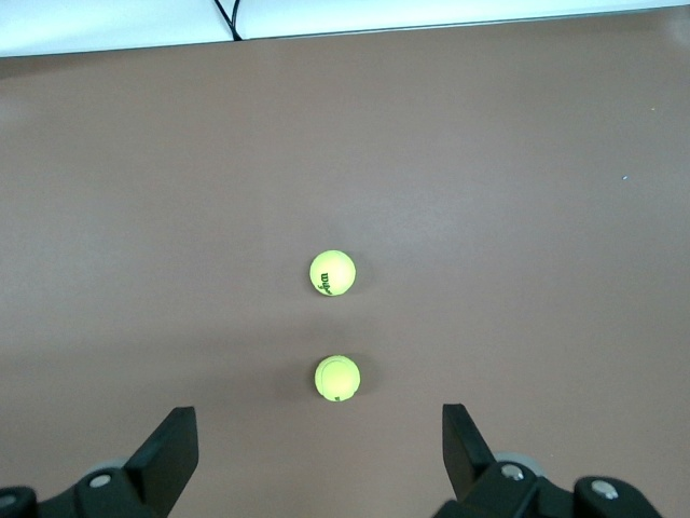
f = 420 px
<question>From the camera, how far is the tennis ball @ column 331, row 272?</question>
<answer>approx. 59.8 centimeters</answer>
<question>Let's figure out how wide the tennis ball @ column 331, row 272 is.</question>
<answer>approx. 6.6 centimeters</answer>
